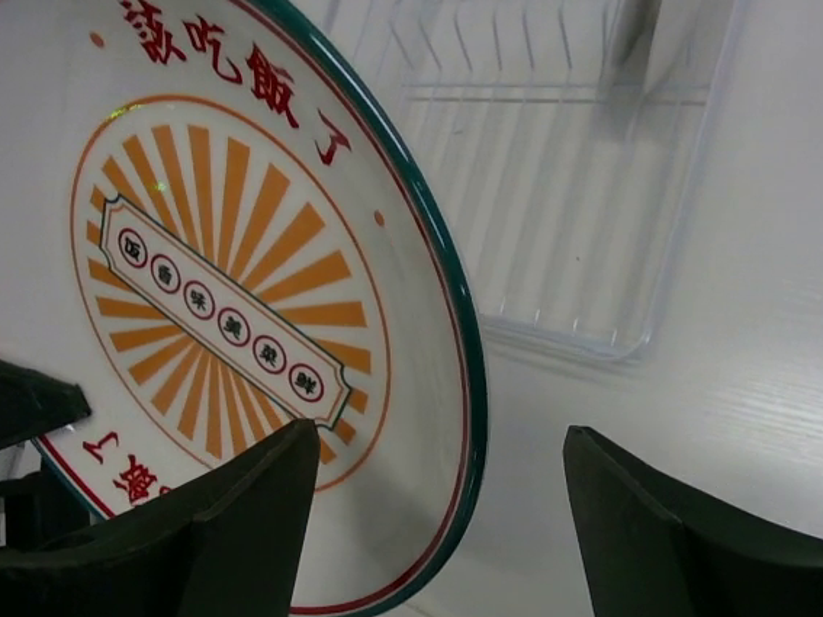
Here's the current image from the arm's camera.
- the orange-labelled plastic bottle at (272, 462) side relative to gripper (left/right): no orange-labelled plastic bottle visible
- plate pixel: (219, 291)
